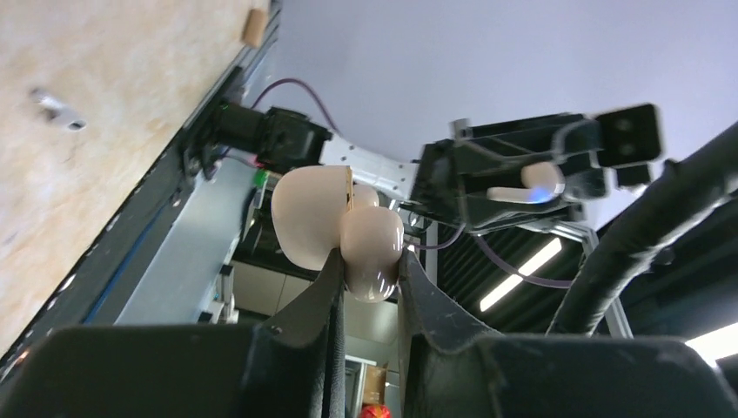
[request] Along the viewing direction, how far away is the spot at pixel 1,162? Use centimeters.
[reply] roughly 20.4 centimeters
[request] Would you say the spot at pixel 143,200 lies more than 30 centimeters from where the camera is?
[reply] yes
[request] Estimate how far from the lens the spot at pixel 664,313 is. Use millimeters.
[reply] roughly 2068 millimeters
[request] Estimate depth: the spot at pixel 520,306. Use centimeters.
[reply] roughly 329.1 centimeters
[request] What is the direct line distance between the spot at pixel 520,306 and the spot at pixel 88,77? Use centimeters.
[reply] roughly 350.9 centimeters
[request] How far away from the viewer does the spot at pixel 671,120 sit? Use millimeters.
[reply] roughly 786 millimeters
